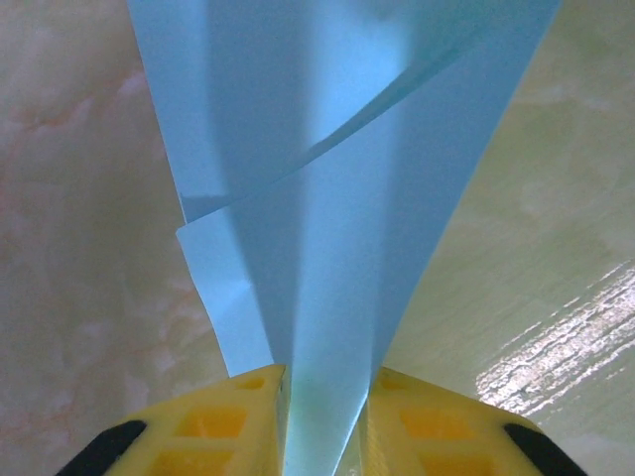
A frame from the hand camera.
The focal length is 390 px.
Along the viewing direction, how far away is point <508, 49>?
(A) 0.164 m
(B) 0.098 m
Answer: B
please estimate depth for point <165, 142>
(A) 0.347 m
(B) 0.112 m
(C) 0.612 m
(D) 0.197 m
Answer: B
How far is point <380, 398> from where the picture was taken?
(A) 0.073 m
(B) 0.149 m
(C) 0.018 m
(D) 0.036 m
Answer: A
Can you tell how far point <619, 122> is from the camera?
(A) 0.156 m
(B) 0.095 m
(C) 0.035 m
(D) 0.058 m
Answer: B
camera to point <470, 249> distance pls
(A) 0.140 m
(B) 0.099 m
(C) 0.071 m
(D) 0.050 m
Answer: B
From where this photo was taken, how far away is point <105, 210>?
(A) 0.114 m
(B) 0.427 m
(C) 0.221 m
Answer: A
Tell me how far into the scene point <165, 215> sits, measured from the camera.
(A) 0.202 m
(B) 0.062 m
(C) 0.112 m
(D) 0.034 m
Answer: C
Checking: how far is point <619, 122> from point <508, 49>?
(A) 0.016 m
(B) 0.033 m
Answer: B
